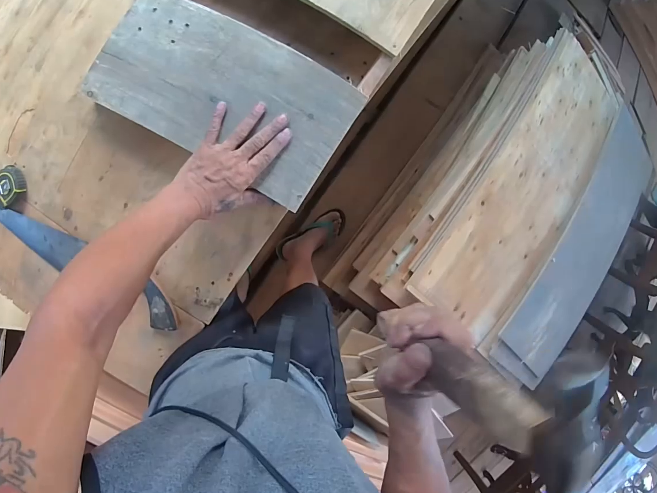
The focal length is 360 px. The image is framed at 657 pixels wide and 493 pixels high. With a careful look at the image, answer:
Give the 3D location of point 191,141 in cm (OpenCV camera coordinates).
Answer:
(-18.8, -15.4, 46.3)

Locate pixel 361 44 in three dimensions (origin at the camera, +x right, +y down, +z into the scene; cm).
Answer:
(6.7, -34.4, 53.6)

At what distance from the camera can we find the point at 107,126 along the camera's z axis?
0.482 meters

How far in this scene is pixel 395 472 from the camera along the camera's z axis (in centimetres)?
35.4

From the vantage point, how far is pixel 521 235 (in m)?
1.054

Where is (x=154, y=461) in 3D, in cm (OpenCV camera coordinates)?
(-13.0, 16.5, 21.3)

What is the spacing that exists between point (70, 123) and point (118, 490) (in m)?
0.571

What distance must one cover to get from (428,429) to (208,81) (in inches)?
20.64

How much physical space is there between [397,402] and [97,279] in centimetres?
31.2

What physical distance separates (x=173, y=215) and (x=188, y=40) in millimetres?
277

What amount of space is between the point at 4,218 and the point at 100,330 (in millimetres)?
475

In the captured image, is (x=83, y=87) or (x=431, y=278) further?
(x=431, y=278)

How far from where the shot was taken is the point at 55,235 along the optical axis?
1.602ft

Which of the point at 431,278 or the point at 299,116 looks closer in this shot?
the point at 299,116

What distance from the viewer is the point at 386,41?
0.481 meters

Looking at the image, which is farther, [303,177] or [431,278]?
[431,278]

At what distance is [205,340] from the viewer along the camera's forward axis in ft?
1.801

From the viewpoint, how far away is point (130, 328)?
54.5 centimetres

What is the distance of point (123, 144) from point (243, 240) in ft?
0.863

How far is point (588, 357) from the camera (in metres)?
1.707

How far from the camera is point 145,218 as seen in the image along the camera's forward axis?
1.127 ft
